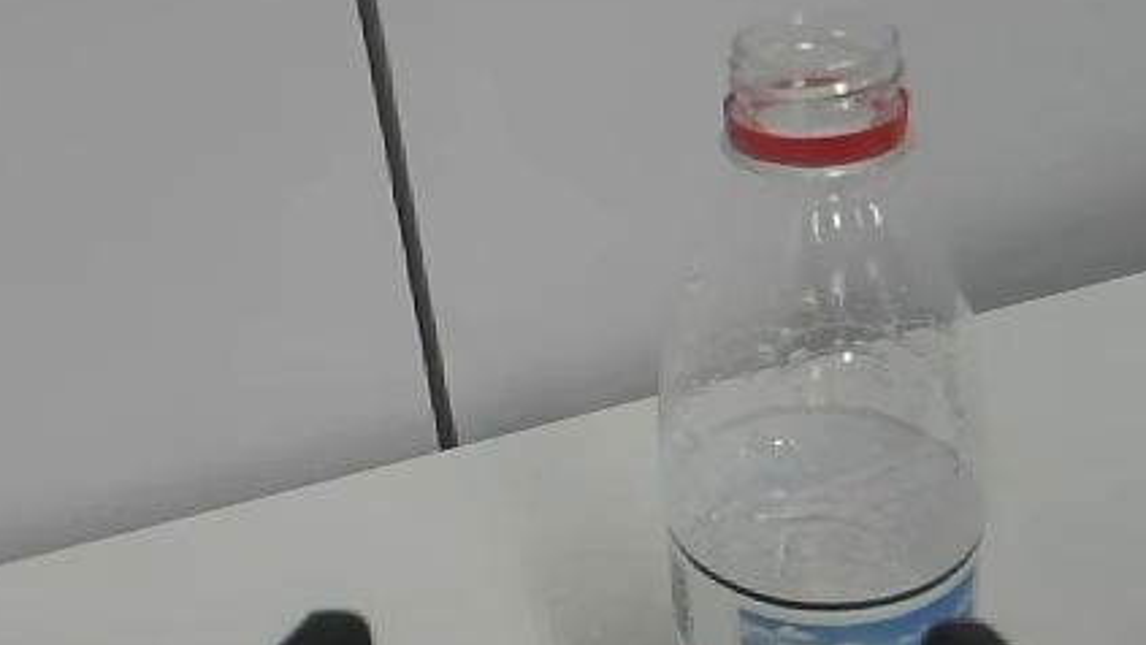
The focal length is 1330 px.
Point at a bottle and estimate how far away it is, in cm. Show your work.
Location: (824, 500)
Opposite edges: (670, 520), (981, 497)
Size in the image = sqrt((981 - 670)**2 + (520 - 497)**2) = 312 px
Actual size ~ 6.0 cm
Distance = focal length * actual size / size in the image = 1330 * 6.0 / 312 = 25.6 cm
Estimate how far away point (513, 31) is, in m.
0.482
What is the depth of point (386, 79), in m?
0.477
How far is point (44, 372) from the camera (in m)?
0.481
